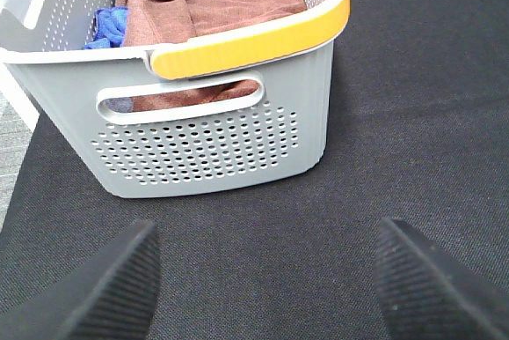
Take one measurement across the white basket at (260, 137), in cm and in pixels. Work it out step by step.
Real size ≈ 22.6 cm
Edge pixels: (10, 71), (330, 71)
Size in pixels = 330 − 10 = 320 px
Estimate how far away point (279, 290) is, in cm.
36.7
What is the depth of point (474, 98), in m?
0.479
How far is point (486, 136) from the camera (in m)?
0.445
